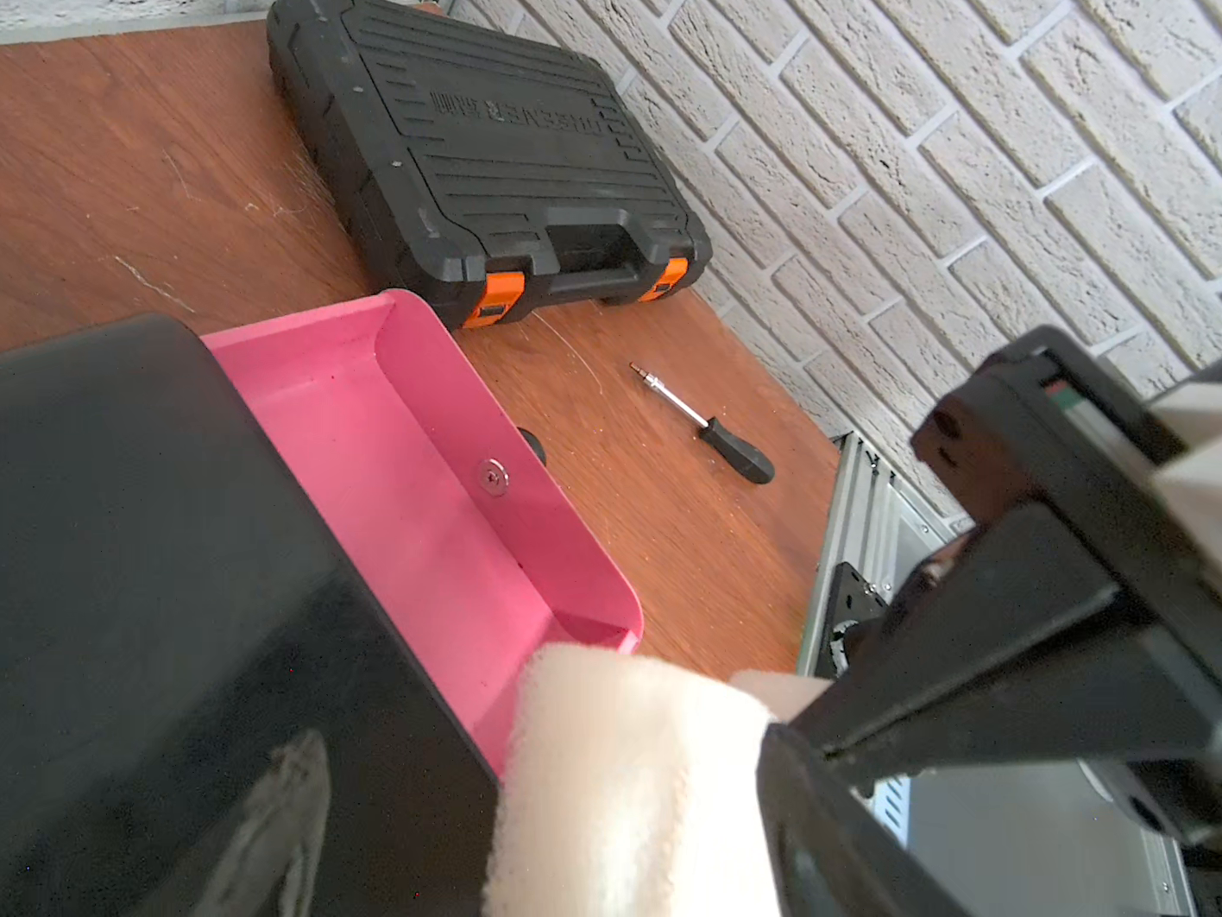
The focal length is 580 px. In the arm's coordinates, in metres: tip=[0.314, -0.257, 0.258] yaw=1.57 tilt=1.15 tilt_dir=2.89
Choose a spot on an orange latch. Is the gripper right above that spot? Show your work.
Orange latch: at (506, 285)
Spot straight below the gripper: (425, 778)
Gap right in the image ≈ 0.066 m
Gap up in the image ≈ 0.303 m
Image right, in the arm's axes = (cos(yaw), sin(yaw)) = (cos(1.57), sin(1.57)) = (0.001, 1.000)
Image up, in the arm's axes = (-sin(yaw), cos(yaw)) = (-1.000, 0.001)
Move = gap right * image right + gap up * image up = 0.066 * (0.001, 1.000) + 0.303 * (-1.000, 0.001) = (-0.303, 0.066) m
New position = tip + move = (0.314, -0.257) + (-0.303, 0.066) = (0.011, -0.191) m
Length of the move = sqrt((-0.303)^2 + 0.066^2) = 0.310 m
Lined up (within 0.02 m)? 0.310 >= 0.02, so no
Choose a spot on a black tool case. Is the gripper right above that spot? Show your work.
Black tool case: at (506, 195)
Spot straight below the gripper: (425, 778)
Gap right in the image ≈ 0.054 m
Gap up in the image ≈ 0.372 m
Image right, in the arm's axes = (cos(yaw), sin(yaw)) = (cos(1.57), sin(1.57)) = (0.001, 1.000)
Image up, in the arm's axes = (-sin(yaw), cos(yaw)) = (-1.000, 0.001)
Move = gap right * image right + gap up * image up = 0.054 * (0.001, 1.000) + 0.372 * (-1.000, 0.001) = (-0.372, 0.054) m
New position = tip + move = (0.314, -0.257) + (-0.372, 0.054) = (-0.058, -0.203) m
Length of the move = sqrt((-0.372)^2 + 0.054^2) = 0.376 m
Lined up (within 0.02 m)? 0.376 >= 0.02, so no
